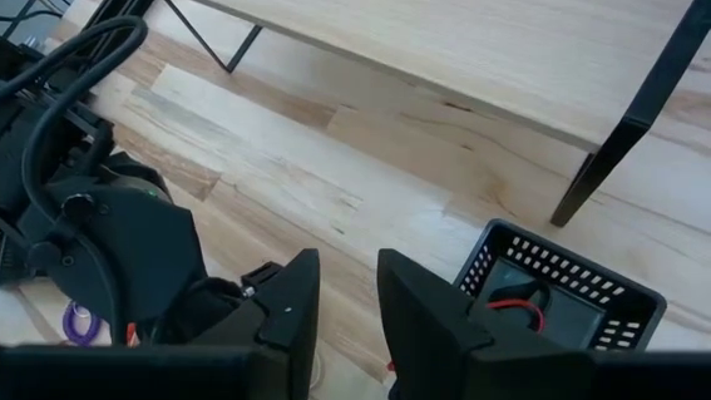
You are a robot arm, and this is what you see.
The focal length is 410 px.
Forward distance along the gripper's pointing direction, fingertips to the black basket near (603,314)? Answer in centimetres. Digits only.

15.3

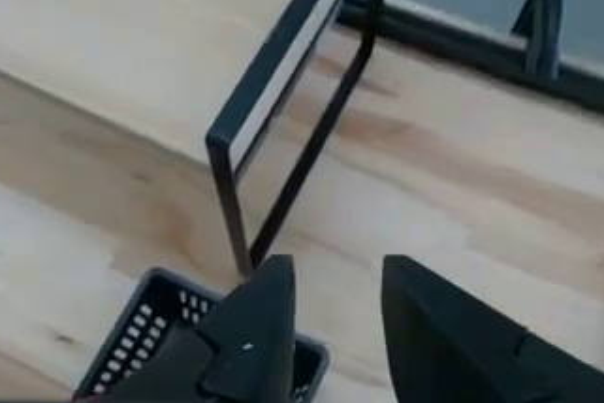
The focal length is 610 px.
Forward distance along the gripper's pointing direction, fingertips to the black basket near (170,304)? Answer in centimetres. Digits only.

21.7

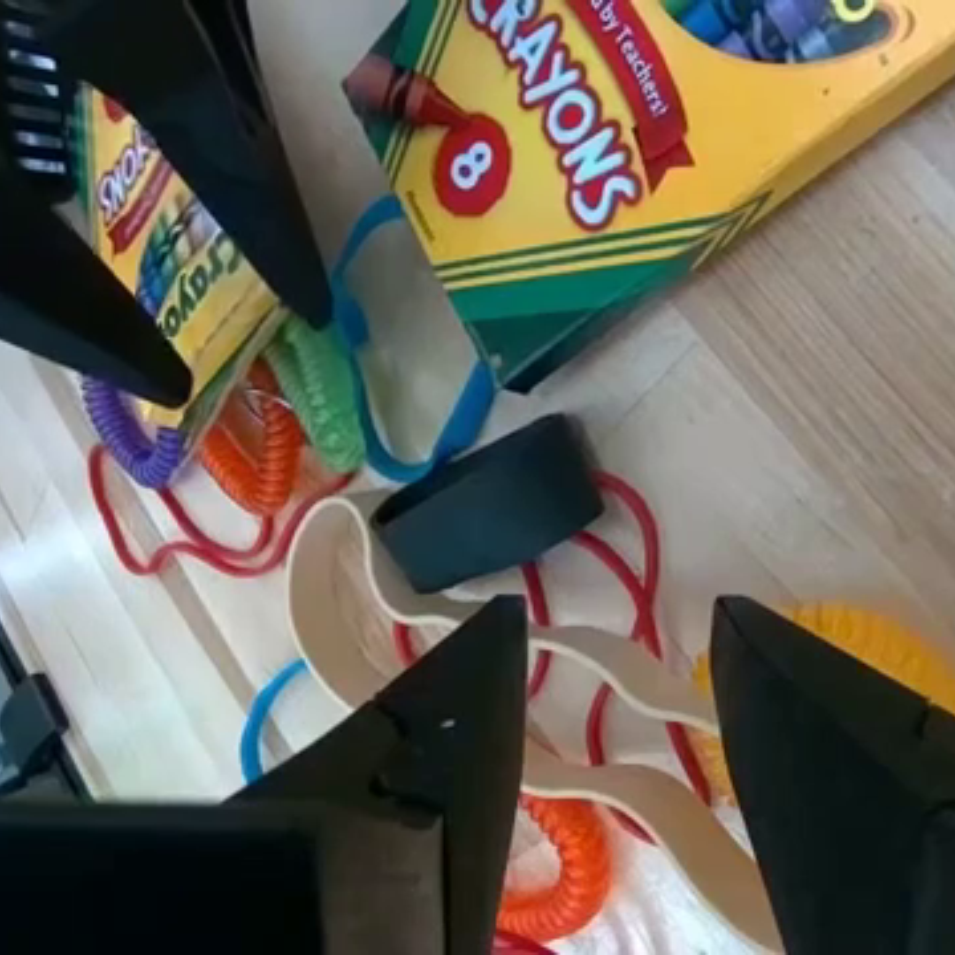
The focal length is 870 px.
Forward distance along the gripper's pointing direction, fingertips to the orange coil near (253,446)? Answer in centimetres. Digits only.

11.4

